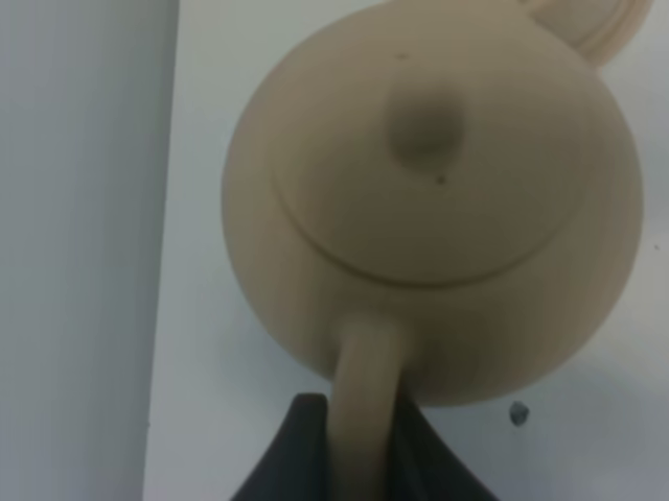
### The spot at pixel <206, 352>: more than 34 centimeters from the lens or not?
no

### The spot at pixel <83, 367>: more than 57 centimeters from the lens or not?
no

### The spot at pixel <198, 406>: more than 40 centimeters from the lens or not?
no

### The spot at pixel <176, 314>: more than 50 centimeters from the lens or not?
no

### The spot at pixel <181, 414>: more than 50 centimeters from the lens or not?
no

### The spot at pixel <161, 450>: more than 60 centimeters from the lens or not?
no

